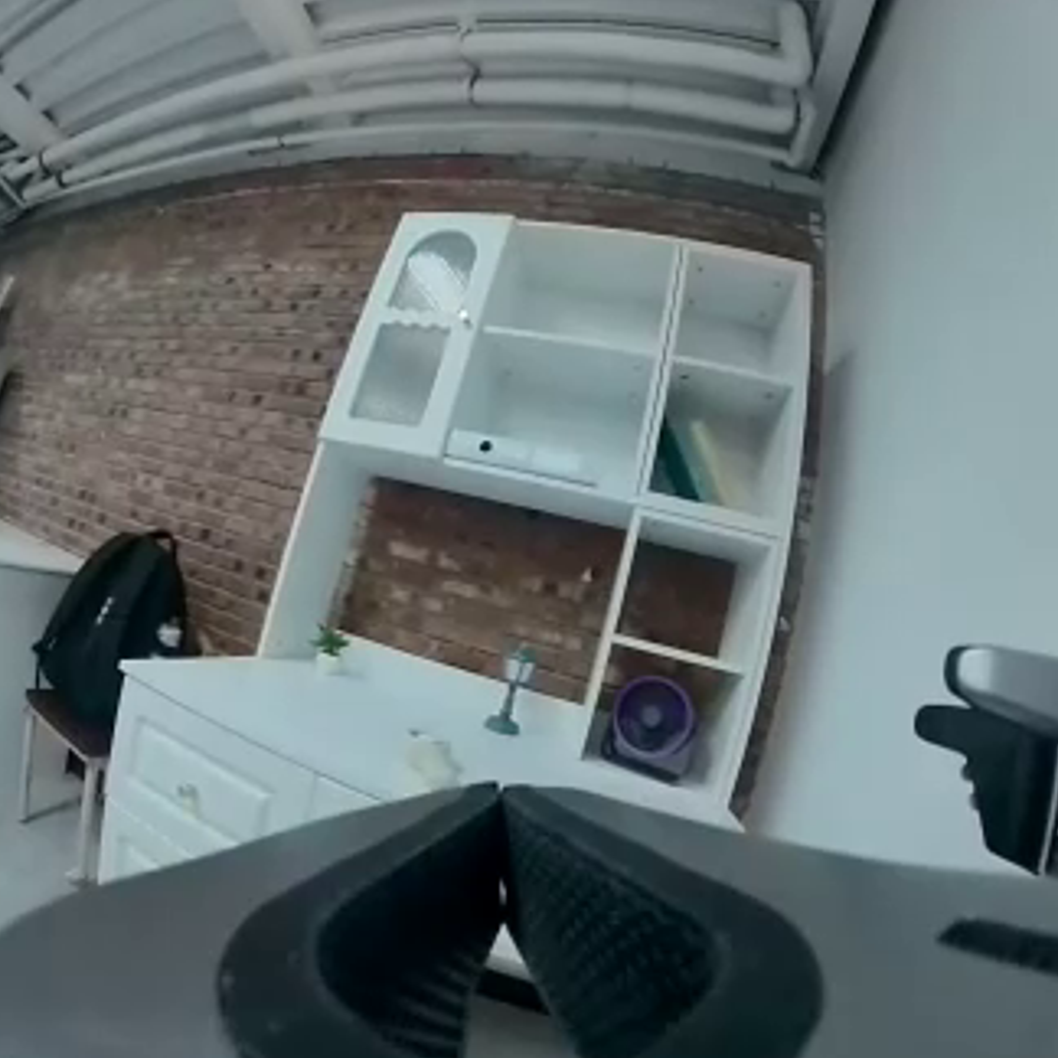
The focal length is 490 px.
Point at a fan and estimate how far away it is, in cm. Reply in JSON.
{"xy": [651, 733], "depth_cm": 86.9}
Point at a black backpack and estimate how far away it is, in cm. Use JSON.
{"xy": [115, 612], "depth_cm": 110.6}
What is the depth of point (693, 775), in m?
0.887
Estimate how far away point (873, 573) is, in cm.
83.3
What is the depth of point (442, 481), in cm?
120.2
